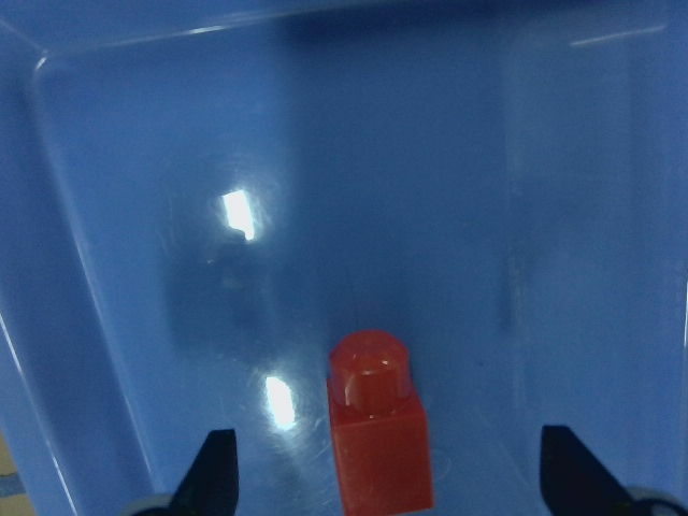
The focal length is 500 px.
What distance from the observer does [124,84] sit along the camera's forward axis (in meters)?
0.152

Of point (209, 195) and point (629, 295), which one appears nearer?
point (209, 195)

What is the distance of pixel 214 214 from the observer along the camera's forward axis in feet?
0.541

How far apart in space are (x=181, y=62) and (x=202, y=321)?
0.279ft

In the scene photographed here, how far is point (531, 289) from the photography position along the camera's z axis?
0.184 meters

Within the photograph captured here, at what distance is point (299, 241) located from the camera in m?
0.170

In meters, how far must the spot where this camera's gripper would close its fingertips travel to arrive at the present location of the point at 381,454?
0.006

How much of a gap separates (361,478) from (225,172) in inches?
4.31

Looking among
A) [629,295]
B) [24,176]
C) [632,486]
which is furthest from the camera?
[632,486]

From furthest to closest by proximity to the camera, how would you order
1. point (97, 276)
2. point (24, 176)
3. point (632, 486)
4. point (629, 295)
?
point (632, 486) → point (629, 295) → point (97, 276) → point (24, 176)

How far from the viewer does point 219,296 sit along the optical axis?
0.173 meters

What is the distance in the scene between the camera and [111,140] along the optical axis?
0.156 metres

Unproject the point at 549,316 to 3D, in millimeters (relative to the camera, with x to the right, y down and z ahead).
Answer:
(76, 21, 187)

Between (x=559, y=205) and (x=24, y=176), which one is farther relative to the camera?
(x=559, y=205)

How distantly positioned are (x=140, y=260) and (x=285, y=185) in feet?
0.180

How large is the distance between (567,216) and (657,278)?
0.045 meters

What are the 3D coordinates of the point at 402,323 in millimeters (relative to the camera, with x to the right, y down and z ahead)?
(20, 23, 183)

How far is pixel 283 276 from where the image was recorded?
17.3 centimetres

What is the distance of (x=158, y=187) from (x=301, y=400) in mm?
92

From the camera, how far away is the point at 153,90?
15.3 cm

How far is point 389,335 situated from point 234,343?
0.055m

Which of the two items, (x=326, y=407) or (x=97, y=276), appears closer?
(x=97, y=276)

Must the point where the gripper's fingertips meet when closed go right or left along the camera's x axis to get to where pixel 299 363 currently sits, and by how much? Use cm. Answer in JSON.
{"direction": "left", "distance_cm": 3.0}

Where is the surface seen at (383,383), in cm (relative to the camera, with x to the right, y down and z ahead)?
(1.2, 4.0, 16.1)

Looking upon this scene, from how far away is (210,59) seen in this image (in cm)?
15.2

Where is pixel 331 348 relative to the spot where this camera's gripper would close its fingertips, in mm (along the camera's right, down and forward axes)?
(-18, -25, 23)

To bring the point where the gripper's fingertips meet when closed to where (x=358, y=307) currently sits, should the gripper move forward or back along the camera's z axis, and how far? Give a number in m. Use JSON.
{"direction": "forward", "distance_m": 0.019}
